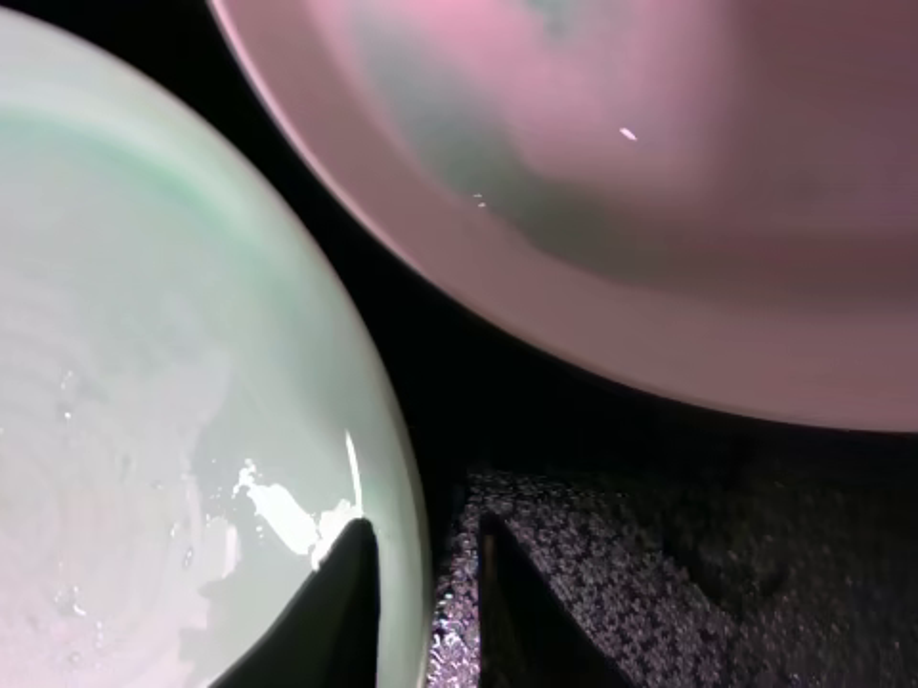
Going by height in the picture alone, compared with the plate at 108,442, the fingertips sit lower.
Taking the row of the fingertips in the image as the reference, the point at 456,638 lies below it.
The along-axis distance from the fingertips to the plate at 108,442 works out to 0.03 meters.
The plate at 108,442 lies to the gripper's left.
